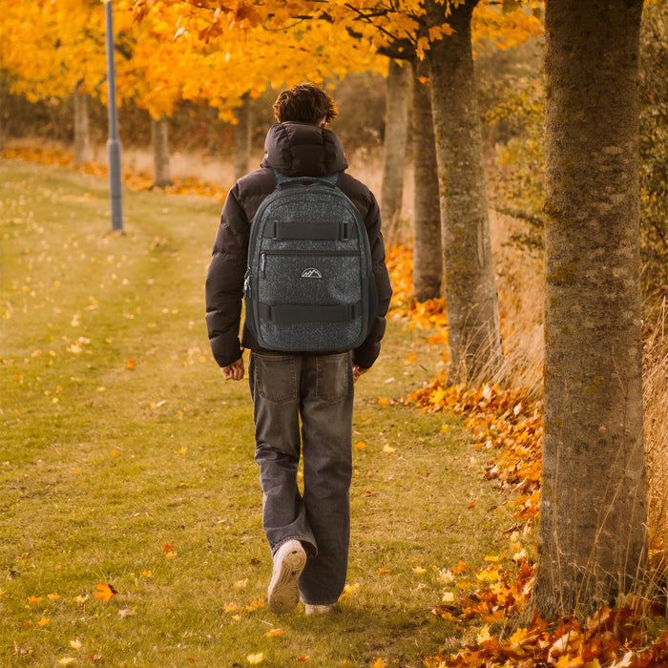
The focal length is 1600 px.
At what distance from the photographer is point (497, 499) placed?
29.1ft

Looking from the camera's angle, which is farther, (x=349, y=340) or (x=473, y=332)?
(x=473, y=332)

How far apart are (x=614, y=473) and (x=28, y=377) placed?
1000cm

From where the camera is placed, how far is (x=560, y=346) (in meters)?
5.64

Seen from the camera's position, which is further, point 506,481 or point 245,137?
point 245,137

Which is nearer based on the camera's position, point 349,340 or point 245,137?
point 349,340

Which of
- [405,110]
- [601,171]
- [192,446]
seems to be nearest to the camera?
[601,171]

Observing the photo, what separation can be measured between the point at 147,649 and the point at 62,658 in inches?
13.9

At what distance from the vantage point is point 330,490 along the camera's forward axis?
6.33m

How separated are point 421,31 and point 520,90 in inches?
304

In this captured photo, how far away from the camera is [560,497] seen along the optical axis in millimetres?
5793

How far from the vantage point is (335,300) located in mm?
5887

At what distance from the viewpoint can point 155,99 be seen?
36937 millimetres

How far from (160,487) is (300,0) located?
3066 mm

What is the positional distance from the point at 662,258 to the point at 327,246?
731 centimetres

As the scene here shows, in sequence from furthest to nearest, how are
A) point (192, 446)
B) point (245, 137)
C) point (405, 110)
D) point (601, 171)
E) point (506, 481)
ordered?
point (245, 137)
point (405, 110)
point (192, 446)
point (506, 481)
point (601, 171)

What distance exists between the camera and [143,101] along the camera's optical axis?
38750 millimetres

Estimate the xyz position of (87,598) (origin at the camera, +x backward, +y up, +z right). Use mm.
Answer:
(-7102, -1174, -1094)

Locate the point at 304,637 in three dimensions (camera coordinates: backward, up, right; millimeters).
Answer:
(-6312, -1198, -115)

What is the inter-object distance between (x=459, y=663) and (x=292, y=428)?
1.16 meters

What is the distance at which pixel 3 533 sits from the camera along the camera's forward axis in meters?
8.52

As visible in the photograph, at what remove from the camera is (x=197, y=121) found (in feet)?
194

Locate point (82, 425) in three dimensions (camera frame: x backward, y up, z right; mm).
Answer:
(-12430, -707, -1951)
